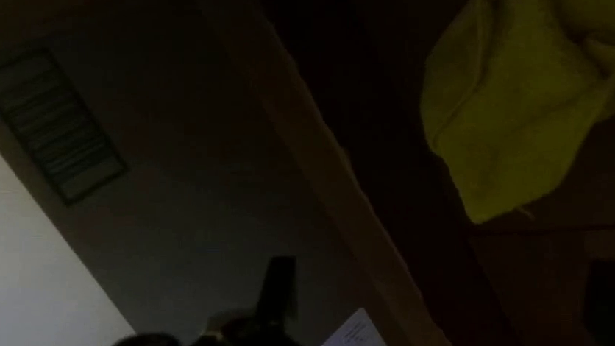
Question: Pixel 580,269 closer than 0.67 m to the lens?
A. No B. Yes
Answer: B

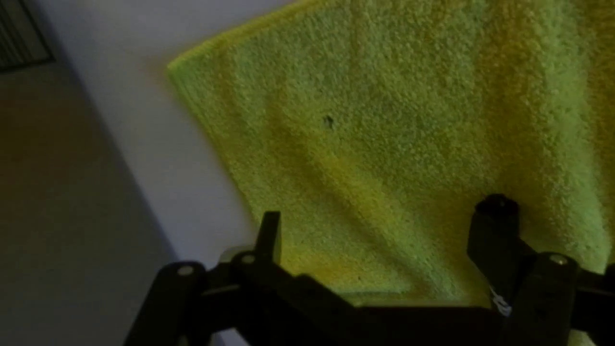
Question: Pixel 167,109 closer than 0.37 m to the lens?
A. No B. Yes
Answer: B

